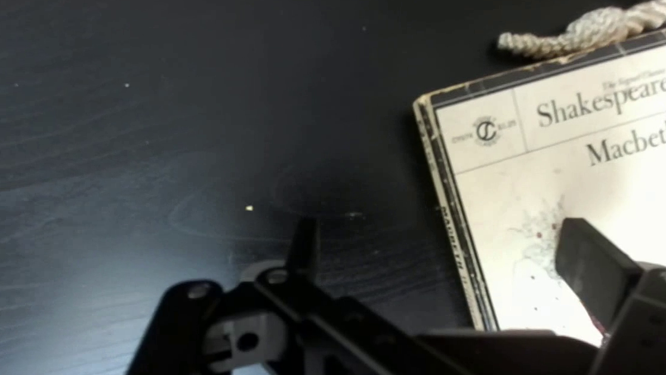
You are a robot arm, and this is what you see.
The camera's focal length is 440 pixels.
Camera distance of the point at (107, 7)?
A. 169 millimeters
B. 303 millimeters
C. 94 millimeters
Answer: A
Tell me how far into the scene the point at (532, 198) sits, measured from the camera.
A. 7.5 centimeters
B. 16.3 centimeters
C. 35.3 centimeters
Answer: B
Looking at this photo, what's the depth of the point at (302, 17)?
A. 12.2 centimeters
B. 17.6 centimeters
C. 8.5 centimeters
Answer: B
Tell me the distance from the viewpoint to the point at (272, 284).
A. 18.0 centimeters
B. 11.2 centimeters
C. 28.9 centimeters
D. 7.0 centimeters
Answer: B
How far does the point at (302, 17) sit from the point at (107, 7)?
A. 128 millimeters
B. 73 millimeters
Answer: B
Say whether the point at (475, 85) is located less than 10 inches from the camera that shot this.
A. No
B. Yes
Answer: B
